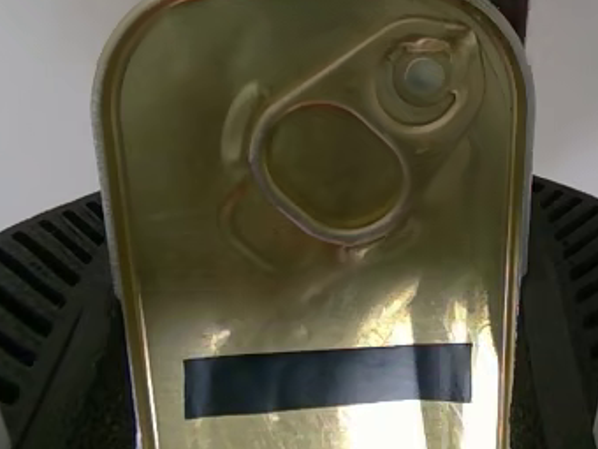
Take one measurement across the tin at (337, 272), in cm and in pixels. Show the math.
Actual size ≈ 5.2 cm
Opposite edges: (113, 272), (517, 272)
Size in pixels = 517 - 113 = 404 px
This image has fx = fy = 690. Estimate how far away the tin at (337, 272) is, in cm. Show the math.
Distance = focal length · actual size / size in pixels = 690 · 5.2 / 404 = 8.9 cm
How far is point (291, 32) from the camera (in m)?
0.084
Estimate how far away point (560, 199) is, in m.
0.105
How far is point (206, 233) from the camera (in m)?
0.087
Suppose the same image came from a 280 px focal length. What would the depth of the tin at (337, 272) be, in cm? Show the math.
Distance = focal length · actual size / size in pixels = 280 · 5.2 / 404 = 3.6 cm
